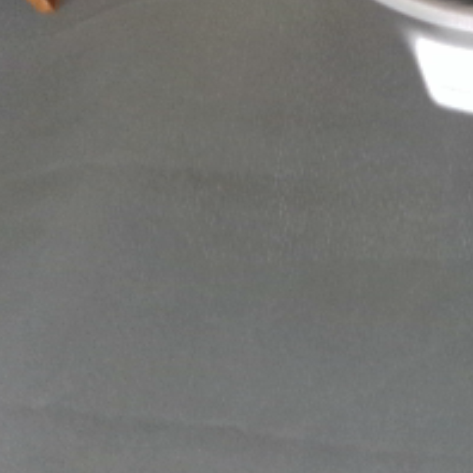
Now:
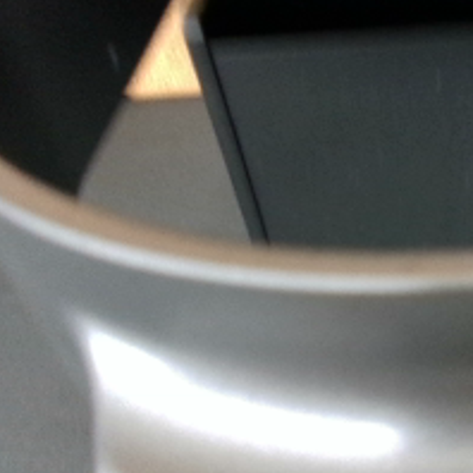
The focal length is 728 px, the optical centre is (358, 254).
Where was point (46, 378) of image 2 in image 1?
[182, 73]
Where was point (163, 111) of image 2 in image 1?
out of view
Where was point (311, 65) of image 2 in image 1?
out of view
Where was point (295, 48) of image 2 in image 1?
out of view
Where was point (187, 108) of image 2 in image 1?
out of view
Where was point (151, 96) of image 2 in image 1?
out of view
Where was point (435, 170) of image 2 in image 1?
out of view
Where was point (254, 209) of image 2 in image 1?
out of view
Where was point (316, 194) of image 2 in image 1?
out of view
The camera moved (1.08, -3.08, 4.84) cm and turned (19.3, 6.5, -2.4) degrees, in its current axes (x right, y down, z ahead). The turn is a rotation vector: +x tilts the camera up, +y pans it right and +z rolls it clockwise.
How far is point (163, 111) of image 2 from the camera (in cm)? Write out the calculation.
Match in image 1: out of view, so can't triangulate
Estimated depth: about 55.6 cm
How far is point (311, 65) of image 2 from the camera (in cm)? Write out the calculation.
Match in image 1: out of view, so can't triangulate
Estimated depth: about 17.7 cm
